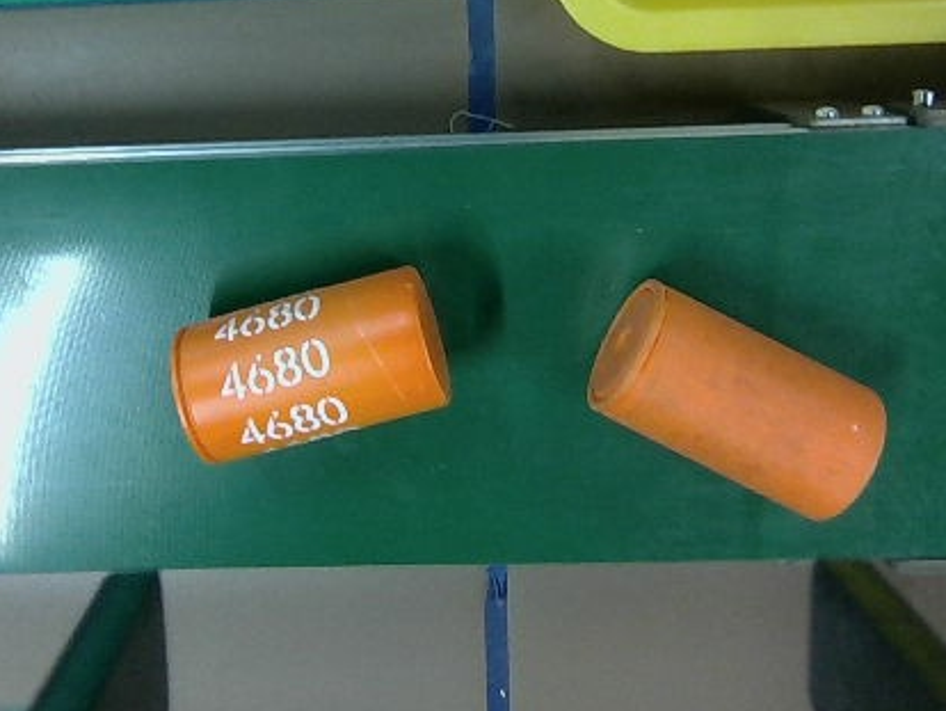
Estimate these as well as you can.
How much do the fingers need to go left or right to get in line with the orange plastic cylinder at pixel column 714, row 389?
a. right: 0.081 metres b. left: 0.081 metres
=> a
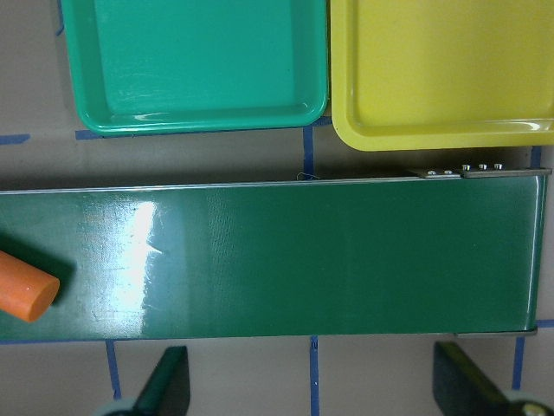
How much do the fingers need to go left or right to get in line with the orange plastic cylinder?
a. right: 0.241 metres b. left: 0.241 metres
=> b
